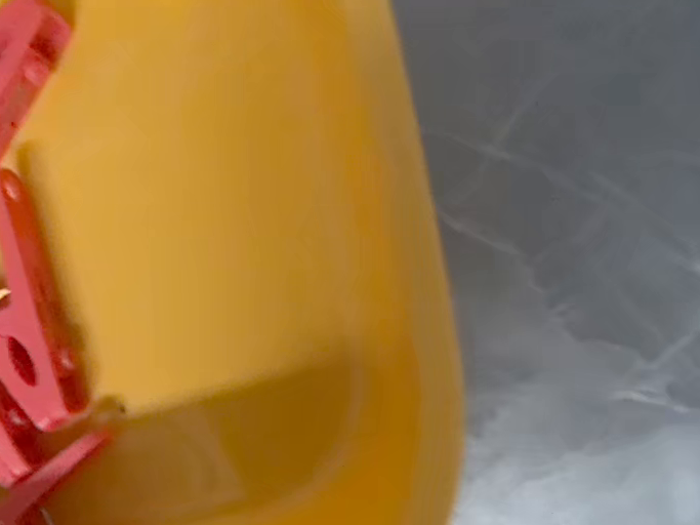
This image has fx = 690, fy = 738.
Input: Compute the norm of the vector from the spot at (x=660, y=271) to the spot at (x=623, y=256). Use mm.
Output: 8 mm
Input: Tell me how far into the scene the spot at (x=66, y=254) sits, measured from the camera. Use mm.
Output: 162 mm
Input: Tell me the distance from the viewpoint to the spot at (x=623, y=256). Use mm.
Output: 160 mm
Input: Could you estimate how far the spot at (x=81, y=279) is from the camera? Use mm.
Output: 161 mm
